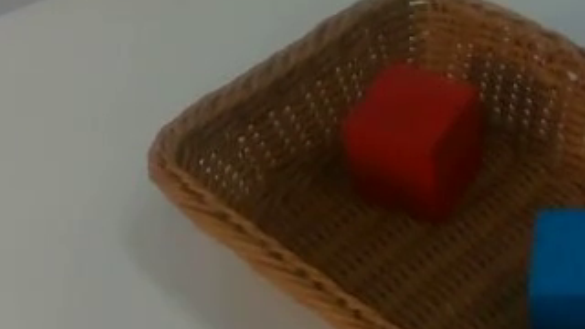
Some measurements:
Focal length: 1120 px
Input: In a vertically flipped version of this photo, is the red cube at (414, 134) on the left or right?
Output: Right
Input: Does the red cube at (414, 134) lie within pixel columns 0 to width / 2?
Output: No
